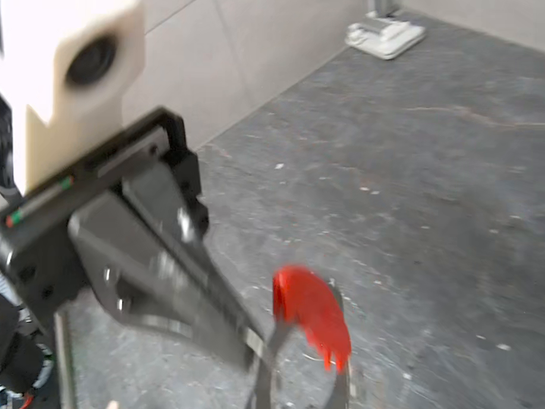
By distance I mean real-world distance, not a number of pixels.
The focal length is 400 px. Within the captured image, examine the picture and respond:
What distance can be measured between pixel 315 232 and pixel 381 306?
0.390 ft

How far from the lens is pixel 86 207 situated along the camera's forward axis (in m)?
0.142

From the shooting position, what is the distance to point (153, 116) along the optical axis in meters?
0.182

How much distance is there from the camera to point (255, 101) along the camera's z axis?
79.9 centimetres

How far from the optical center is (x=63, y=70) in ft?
0.315

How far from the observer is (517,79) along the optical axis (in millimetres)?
578

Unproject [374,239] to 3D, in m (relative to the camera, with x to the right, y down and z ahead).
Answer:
(0.107, 0.039, 0.480)

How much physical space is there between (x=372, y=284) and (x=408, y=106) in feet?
0.886

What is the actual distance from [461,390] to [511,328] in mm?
68

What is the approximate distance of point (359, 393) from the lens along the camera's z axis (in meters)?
0.377

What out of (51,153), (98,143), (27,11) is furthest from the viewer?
(98,143)

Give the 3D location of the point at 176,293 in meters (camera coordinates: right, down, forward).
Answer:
(-0.035, 0.030, 0.136)

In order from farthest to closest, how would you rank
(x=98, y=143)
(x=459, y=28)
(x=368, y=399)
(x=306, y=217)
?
1. (x=459, y=28)
2. (x=306, y=217)
3. (x=368, y=399)
4. (x=98, y=143)

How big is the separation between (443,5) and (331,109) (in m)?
0.242

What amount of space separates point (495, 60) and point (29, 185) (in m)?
0.624

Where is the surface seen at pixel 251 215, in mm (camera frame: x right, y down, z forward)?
(-34, 16, 557)

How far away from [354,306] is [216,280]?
316mm

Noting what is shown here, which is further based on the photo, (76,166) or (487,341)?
(487,341)

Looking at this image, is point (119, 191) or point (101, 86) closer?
point (101, 86)

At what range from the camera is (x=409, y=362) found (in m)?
0.386

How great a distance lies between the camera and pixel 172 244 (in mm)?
144

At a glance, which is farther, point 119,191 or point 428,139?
point 428,139

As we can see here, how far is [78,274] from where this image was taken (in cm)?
15.8
